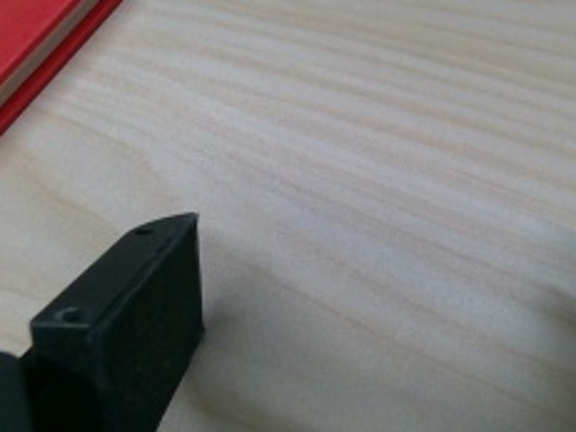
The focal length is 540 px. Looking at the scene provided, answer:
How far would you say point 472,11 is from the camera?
141 millimetres

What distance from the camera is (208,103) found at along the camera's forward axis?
0.435 ft

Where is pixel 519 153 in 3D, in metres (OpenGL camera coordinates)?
(0.053, 0.014, -0.118)

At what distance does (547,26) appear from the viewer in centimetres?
13.6

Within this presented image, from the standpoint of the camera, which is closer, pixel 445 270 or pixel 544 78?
pixel 445 270

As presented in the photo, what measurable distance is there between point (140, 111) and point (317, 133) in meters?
0.043

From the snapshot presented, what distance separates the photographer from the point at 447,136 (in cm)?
12.2

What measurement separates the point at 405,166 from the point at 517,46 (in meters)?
0.049

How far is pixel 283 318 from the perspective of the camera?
0.105m

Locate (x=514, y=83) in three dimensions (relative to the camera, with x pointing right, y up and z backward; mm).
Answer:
(56, 33, -128)

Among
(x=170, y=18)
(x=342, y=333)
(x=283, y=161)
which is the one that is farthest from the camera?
(x=170, y=18)

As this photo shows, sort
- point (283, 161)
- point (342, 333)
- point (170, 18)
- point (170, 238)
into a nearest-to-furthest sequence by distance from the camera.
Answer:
point (170, 238)
point (342, 333)
point (283, 161)
point (170, 18)

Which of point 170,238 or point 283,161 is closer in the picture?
point 170,238

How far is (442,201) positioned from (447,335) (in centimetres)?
3.0

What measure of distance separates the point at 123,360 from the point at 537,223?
3.36 inches

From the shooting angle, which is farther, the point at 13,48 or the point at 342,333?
the point at 13,48

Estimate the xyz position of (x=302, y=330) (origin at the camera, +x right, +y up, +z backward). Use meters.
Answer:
(0.003, -0.022, -0.103)

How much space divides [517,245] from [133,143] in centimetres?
8.8

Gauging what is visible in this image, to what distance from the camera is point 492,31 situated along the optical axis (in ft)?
0.449

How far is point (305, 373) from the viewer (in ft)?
0.326

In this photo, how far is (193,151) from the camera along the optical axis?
0.126 m

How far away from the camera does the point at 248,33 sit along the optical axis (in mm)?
143

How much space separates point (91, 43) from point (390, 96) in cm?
7.9
